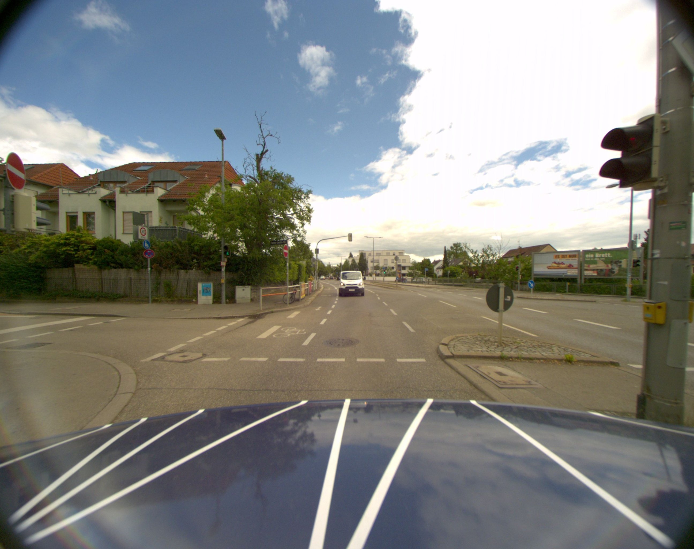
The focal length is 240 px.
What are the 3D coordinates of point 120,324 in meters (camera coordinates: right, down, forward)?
(-7.77, 1.60, 8.32)

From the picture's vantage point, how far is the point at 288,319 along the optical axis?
9.49m

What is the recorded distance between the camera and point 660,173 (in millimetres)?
2031

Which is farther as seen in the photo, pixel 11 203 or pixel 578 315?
pixel 578 315

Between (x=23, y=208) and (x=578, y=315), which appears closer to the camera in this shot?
(x=23, y=208)

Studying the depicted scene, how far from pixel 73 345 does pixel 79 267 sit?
29.1 ft

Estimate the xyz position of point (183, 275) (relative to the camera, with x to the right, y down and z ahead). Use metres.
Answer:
(-8.17, -0.06, 12.09)

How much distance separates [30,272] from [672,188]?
20033mm

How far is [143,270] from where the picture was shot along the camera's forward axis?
1190 centimetres

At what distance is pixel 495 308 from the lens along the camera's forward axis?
4.95 metres

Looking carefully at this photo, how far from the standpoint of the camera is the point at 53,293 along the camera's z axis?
39.1 feet

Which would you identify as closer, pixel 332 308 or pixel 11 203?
pixel 11 203

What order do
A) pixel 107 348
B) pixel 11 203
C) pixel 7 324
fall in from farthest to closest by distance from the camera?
pixel 7 324, pixel 107 348, pixel 11 203

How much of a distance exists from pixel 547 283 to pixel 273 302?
2859 cm

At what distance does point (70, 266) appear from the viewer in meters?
12.4

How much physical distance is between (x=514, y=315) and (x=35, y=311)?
19283mm

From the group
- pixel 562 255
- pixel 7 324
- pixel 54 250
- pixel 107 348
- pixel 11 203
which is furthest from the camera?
pixel 562 255

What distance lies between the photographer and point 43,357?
202 inches

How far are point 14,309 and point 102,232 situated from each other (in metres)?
6.49

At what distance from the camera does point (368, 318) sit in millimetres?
8583

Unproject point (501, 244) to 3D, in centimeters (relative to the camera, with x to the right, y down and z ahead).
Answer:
(1933, -409, 3077)

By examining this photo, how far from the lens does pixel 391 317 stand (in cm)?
875

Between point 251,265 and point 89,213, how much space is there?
1222cm
